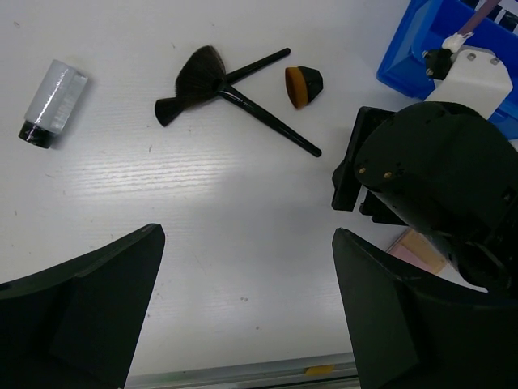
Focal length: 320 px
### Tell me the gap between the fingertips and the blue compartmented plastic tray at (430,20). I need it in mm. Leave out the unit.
305

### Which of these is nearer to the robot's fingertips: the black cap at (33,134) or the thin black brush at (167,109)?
thin black brush

